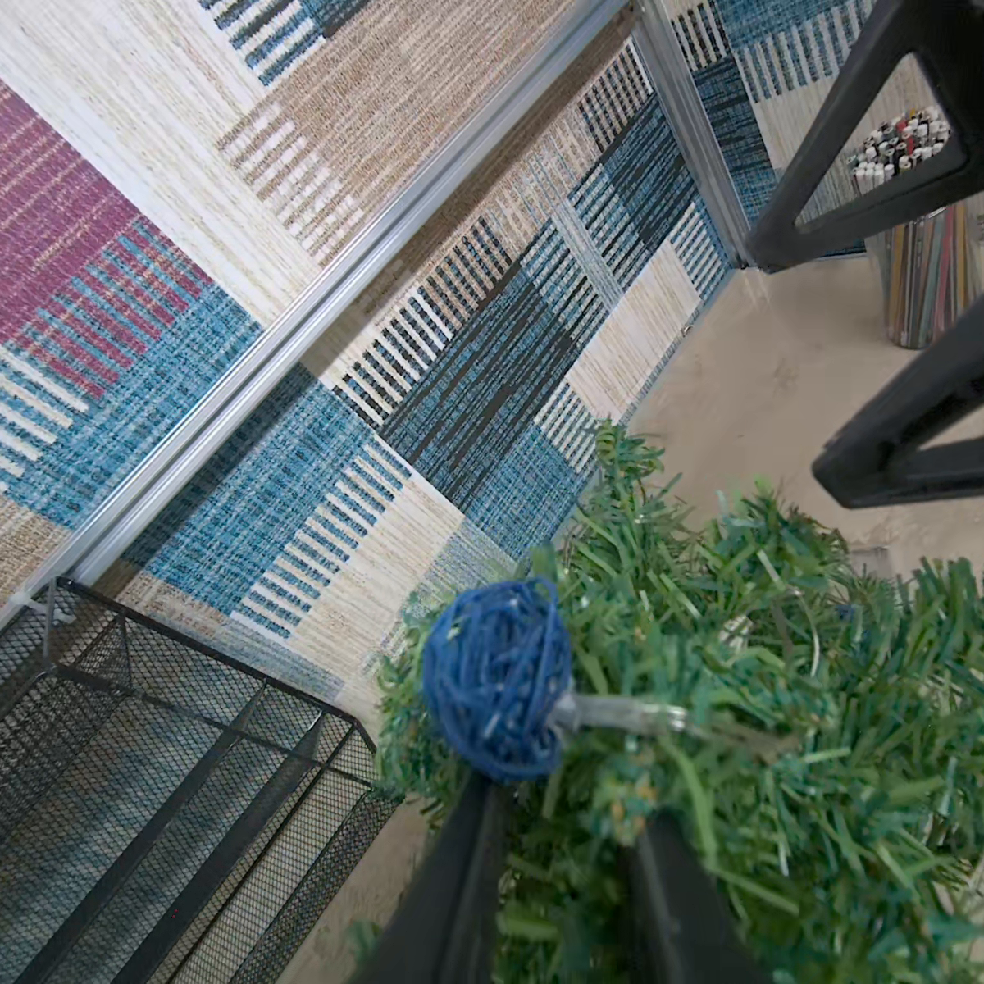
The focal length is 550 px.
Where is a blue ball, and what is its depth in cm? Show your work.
Pixel: (498, 650)
Edge pixels: (423, 690), (571, 675)
Apparent size = sqrt((571 - 423)^2 + (690 - 675)^2) = 149 px
Physical size: about 2.3 cm
Depth = focal length * physical size / apparent size = 550 * 2.3 / 149 = 8.5 cm
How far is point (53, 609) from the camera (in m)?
0.389
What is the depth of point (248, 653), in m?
0.537
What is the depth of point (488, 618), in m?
0.090
